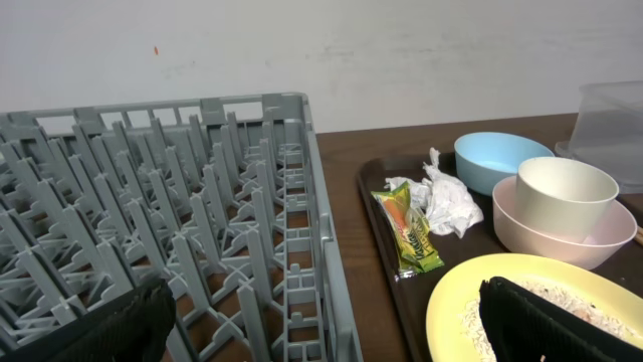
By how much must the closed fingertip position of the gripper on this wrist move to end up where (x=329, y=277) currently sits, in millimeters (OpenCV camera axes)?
(4, 17, 79)

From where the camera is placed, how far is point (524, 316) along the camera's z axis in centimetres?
7.1

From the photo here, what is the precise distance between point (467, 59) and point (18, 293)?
0.694 metres

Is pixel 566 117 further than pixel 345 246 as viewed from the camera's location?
Yes

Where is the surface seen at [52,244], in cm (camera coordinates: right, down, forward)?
(-29.0, 6.7, 34.5)

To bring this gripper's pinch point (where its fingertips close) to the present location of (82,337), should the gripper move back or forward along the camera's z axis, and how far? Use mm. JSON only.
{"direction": "back", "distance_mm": 30}

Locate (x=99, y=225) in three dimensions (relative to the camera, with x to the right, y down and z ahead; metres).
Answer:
(-0.256, 0.050, 0.369)

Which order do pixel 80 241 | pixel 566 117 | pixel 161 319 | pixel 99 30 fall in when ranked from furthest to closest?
pixel 566 117 → pixel 99 30 → pixel 80 241 → pixel 161 319

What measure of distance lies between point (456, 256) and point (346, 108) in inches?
14.29

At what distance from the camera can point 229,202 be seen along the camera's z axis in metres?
0.417

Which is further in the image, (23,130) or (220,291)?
(23,130)

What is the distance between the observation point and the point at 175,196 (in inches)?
16.03

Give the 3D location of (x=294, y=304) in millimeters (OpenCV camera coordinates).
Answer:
(-26, 109, 291)

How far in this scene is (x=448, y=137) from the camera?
23.10 inches

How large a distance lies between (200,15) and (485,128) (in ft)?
1.758

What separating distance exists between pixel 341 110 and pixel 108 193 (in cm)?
40.2

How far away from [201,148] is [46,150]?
0.220 m

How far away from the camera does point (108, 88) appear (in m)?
0.546

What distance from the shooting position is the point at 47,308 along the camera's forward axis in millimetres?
281

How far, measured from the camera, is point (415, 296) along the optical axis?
0.959 feet

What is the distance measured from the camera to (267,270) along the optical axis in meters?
0.280

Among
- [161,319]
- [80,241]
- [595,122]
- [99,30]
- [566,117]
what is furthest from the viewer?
[566,117]

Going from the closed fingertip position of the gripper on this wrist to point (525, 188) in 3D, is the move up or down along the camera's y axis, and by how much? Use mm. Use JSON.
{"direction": "up", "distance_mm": 28}

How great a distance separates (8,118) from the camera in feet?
1.441

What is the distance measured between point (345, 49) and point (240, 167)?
0.886ft

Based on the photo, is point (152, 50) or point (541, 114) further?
point (541, 114)

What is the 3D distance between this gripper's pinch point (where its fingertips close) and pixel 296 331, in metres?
0.197
